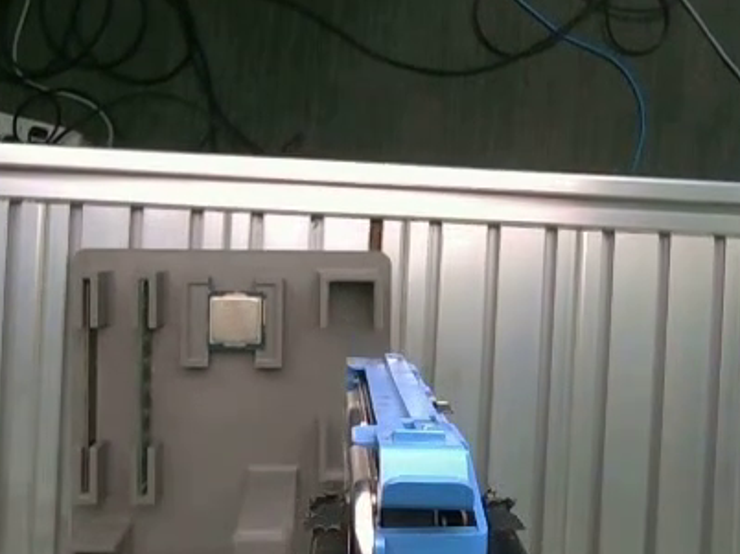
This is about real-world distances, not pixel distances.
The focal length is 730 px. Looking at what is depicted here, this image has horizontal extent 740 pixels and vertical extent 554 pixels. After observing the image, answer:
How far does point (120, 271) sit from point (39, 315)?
6.4cm

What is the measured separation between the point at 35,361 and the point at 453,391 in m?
0.276

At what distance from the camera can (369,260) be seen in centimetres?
47.8

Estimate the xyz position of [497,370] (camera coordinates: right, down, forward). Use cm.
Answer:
(8.6, 6.3, 49.4)

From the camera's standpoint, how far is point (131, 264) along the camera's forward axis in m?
0.465

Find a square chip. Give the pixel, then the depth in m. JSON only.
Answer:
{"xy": [236, 323], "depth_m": 0.460}

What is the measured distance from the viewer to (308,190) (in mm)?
482

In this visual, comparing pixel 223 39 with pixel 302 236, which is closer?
pixel 302 236

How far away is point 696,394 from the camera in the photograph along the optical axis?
504 millimetres

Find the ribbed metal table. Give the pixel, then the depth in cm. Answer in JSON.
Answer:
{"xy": [687, 394], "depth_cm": 50.4}

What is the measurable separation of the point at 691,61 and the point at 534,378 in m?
1.065

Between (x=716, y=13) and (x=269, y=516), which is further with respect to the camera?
(x=716, y=13)

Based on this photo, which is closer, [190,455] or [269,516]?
[269,516]

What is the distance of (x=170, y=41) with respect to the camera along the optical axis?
127.1 centimetres

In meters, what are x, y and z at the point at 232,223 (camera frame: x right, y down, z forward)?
(-0.090, -0.035, 0.477)

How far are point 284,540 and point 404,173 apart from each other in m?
0.247

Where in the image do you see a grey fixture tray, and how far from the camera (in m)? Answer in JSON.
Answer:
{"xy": [229, 440], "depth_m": 0.475}

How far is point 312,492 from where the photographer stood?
0.478m

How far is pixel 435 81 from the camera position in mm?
1298

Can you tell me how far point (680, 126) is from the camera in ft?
4.369
